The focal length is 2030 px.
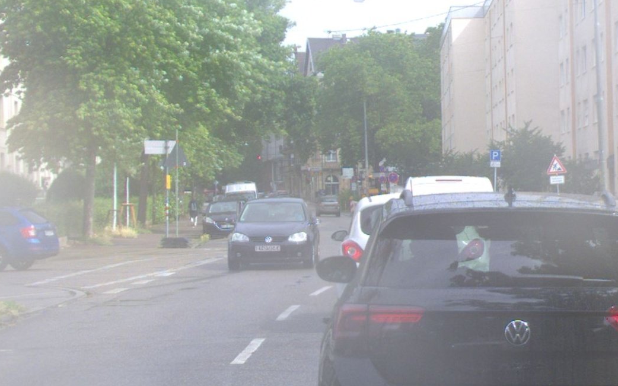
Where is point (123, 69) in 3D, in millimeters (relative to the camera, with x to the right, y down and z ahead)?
(-5817, -3851, 64009)

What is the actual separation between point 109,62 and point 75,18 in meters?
3.05

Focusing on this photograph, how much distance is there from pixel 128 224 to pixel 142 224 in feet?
2.90

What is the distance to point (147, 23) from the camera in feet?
211

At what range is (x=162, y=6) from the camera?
63462 mm

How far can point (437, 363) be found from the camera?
8.76 meters

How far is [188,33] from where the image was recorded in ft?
212

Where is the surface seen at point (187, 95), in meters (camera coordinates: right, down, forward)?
(-3.99, -3.20, 67.19)

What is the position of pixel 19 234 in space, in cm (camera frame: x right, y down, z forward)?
(-636, 90, 4500)

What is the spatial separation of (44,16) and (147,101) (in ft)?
13.6

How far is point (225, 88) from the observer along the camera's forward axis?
6621 cm

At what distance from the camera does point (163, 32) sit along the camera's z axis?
64.5m

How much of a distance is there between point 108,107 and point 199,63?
4.05 metres

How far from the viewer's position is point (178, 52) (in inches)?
2566

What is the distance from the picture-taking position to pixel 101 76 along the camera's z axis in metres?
65.6

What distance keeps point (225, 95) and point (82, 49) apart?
480cm

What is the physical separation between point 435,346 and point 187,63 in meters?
57.9

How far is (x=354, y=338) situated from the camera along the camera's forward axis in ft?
28.8
